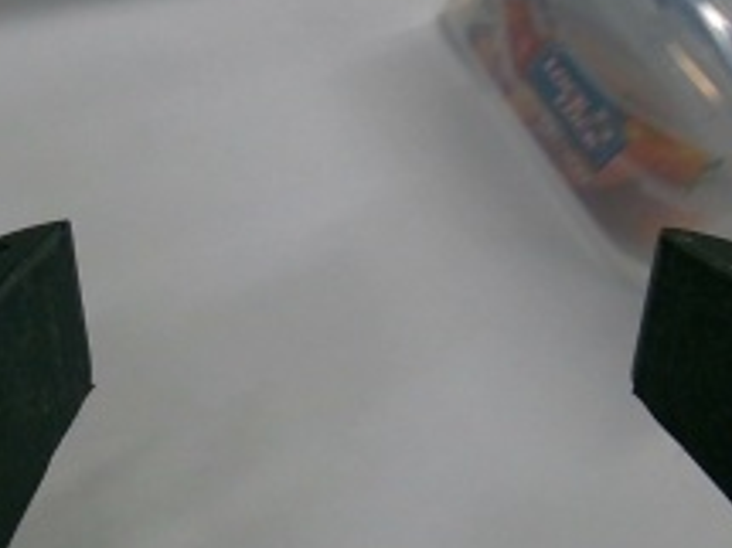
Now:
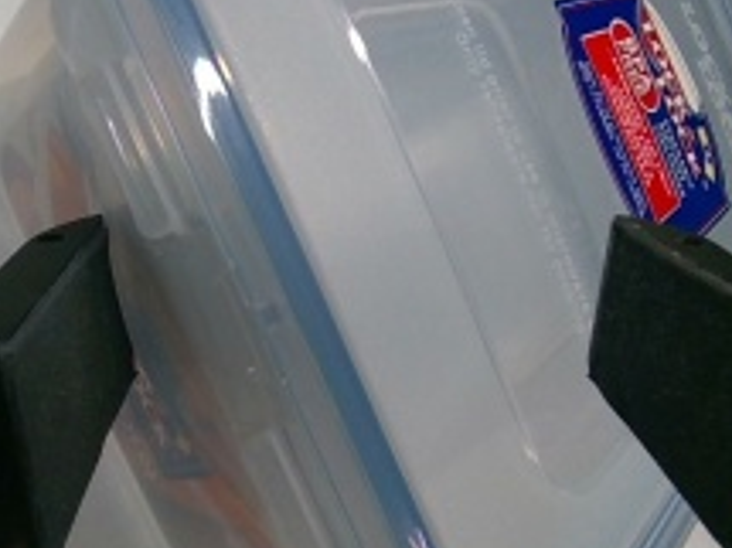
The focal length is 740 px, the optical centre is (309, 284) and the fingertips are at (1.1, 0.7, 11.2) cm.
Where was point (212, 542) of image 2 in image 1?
[630, 201]
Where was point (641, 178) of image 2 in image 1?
out of view
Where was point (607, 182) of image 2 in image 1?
out of view
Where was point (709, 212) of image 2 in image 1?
out of view
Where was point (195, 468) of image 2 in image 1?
[618, 144]
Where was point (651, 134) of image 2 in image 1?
out of view
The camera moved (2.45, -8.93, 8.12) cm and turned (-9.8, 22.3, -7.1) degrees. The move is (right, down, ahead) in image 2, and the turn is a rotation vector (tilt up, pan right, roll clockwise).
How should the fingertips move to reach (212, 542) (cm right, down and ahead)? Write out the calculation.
Same point in image 1: (630, 201)
Lens distortion: small
Corrected for the turn = (630, 201) rotated by (9.8, -22.3, 7.1) degrees = (343, 102)
Parallax in y = 102 - 542 = -440 px
Pixels from centre = 102 - 284 = -182 px
Depth = (focal length × move down - pixels from centre × move ahead) / parallax = (740 × (-8.93) - (-182) × 8.12) / (-440) = (-6608.2 - (-1477.84)) / (-440) = -5130.36 / (-440) = 11.7 cm
Right of the camera = (x - centre x) × depth / focal length = (212 - 309) × 11.7 / 740 = -1.5 cm
Down from the camera = (y - centre y) × depth / focal length = (542 - 284) × 11.7 / 740 = 4.1 cm
Offset = (right, down, depth) - fingertips = (-1.5, 4.1, 11.7) - (1.1, 0.7, 11.2) = (-2.6, 3.4, 0.5) cm
Would closing now pinch that exact spot? no
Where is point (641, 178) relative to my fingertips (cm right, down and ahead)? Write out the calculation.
Same point in image 1: out of view, so can't triangulate
Depth ≈ 13.2 cm
Right of the camera = (x - centre x) × depth / focal length = (641 - 309) × 13.2 / 740 = 5.9 cm
Down from the camera = (y - centre y) × depth / focal length = (178 - 284) × 13.2 / 740 = -1.9 cm
Offset = (right, down, depth) - fingertips = (5.9, -1.9, 13.2) - (1.1, 0.7, 11.2) = (4.8, -2.6, 2.0) cm
Would closing now pinch that exact spot? no
